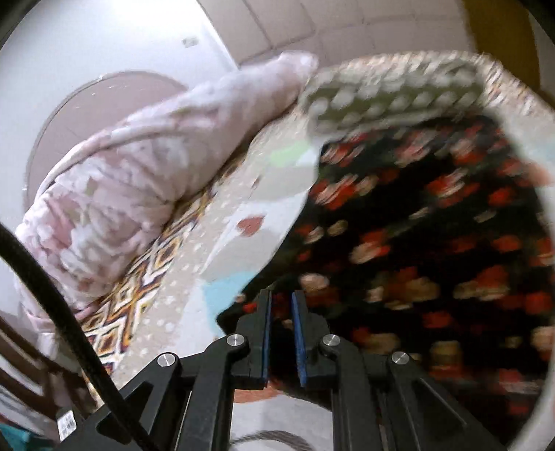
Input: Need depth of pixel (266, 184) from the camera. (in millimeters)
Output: I'd estimate 400 mm.
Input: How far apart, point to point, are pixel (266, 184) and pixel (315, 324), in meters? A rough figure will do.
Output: approx 0.34 m
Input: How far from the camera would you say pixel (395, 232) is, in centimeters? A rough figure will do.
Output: Around 14 cm.
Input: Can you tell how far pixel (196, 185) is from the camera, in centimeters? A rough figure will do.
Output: 51 cm from the camera.
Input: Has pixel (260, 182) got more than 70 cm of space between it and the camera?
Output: no
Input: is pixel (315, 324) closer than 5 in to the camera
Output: yes
